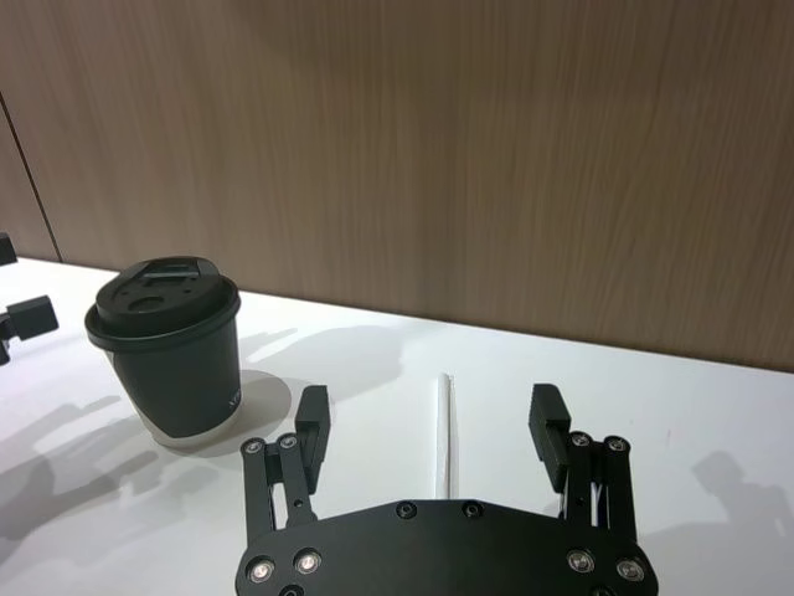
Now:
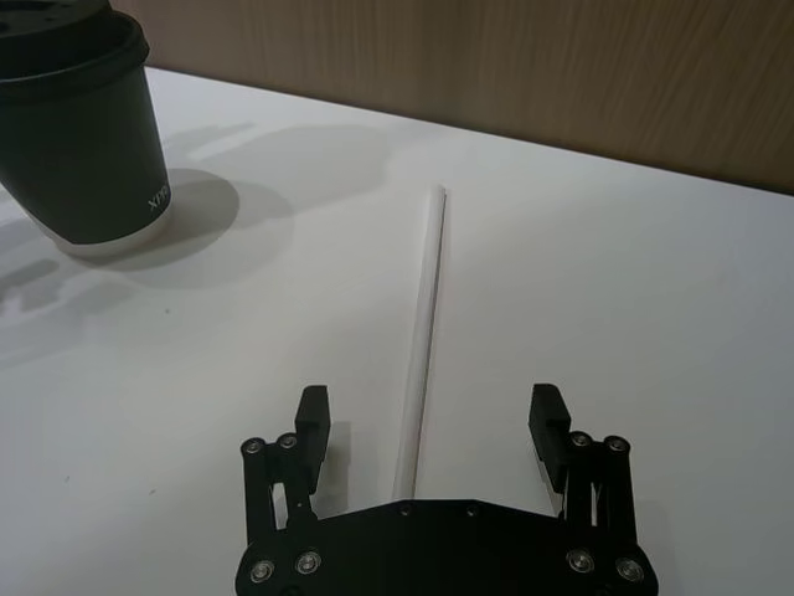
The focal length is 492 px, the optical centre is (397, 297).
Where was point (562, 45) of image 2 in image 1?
[524, 266]
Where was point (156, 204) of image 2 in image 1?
[234, 403]
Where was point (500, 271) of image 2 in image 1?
[496, 440]
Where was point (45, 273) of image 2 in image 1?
[148, 462]
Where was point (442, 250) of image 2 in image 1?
[449, 426]
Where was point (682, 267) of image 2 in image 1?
[638, 428]
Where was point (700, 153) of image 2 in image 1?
[641, 334]
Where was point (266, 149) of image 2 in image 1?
[306, 350]
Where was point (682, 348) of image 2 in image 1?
[642, 495]
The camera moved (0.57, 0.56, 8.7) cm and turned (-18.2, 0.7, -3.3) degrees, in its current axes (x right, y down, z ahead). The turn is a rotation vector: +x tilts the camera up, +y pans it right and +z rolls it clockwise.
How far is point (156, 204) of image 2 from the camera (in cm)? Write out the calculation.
Match in image 1: (234, 403)
Lens distortion: small
Without the rotation = (234, 403) rotated by (18.2, -0.7, 3.3) degrees = (228, 235)
Disparity in x = 228 − 156 = 72 px
Pixels from centre = 228 − 397 = -169 px
Depth = (focal length × move right − pixels from centre × move ahead) ÷ disparity = (492 × 0.57 − (-169) × 8.7) ÷ 72 = (280.44 − (-1470.3)) ÷ 72 = 1750.74 ÷ 72 = 24.3 cm
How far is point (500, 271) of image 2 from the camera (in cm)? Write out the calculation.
Match in image 1: (496, 440)
Lens distortion: small
Without the rotation = (496, 440) rotated by (18.2, -0.7, 3.3) degrees = (482, 285)
Disparity in x = 482 − 500 = -18 px
Pixels from centre = 482 − 397 = 85 px
Depth = (focal length × move right − pixels from centre × move ahead) ÷ disparity = (492 × 0.57 − 85 × 8.7) ÷ (-18) = (280.44 − 739.5) ÷ (-18) = -459.06 ÷ (-18) = 25.5 cm
